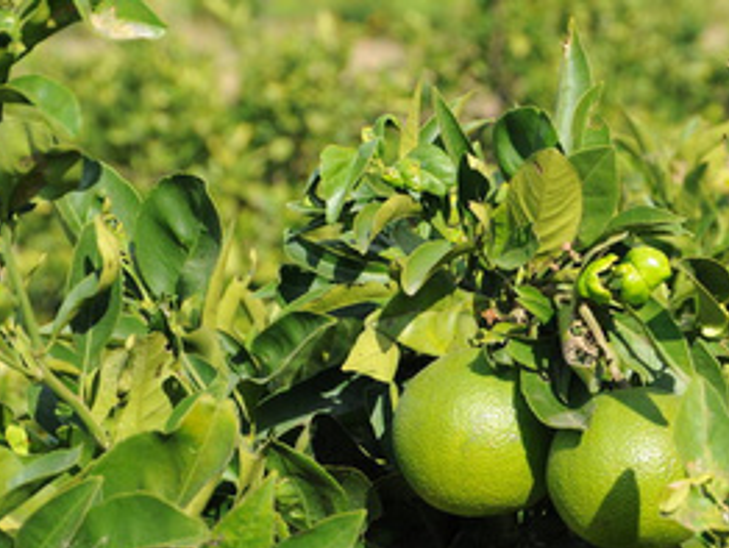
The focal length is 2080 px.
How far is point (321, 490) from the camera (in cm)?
96.4
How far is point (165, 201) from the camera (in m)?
1.002
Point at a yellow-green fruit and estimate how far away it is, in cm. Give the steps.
Position in the image: (468, 438)
Opposite edges: (424, 368), (518, 507)
Span in pixels = √((518 - 424)² + (507 - 368)²) = 168 px
Actual span ≈ 7.5 cm
Distance = focal length · actual span / span in pixels = 2080 · 7.5 / 168 = 92.9 cm
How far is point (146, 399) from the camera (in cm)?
97.4
